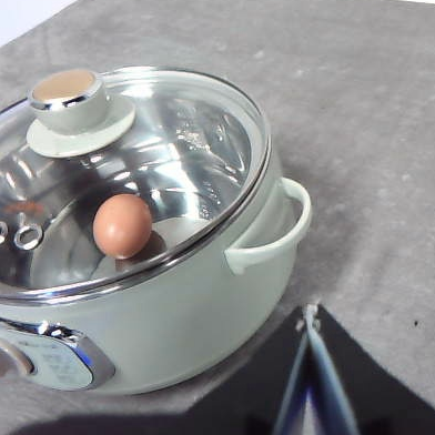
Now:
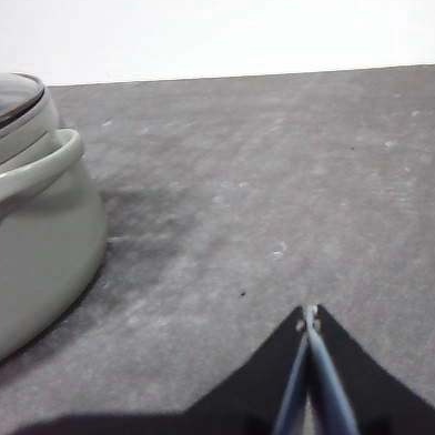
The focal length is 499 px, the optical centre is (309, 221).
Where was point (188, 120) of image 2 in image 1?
[341, 65]
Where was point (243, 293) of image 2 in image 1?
[416, 322]
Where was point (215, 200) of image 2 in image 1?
[381, 194]
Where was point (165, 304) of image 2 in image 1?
[347, 318]
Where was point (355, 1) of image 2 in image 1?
out of view
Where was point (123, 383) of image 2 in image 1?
hidden
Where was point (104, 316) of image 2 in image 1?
hidden
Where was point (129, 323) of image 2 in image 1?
hidden
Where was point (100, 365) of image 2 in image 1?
hidden
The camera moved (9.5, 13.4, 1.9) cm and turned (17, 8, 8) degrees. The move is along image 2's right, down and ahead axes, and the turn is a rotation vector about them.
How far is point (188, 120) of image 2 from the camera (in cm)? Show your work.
Match in image 1: (341, 65)
Lens distortion: small
Corrected for the turn = (341, 65) rotated by (-17, -8, -8) degrees = (260, 219)
Disparity in y = 219 - 120 = 99 px
Pixels from centre = 219 - 221 = -2 px
Depth = (focal length * move down - pixels from centre * move ahead) / disparity = (499 * 13.4 - (-2) * 1.9) / 99 = (6686.6 - (-3.8)) / 99 = 6690.4 / 99 = 67.6 cm
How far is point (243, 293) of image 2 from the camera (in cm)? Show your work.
Match in image 1: (416, 322)
Lens distortion: small
Corrected for the turn = (416, 322) rotated by (-17, -8, -8) degrees = (377, 473)
Disparity in y = 473 - 293 = 180 px
Pixels from centre = 473 - 221 = 252 px
Depth = (focal length * move down - pixels from centre * move ahead) / disparity = (499 * 13.4 - 252 * 1.9) / 180 = (6686.6 - 478.8) / 180 = 6207.8 / 180 = 34.5 cm
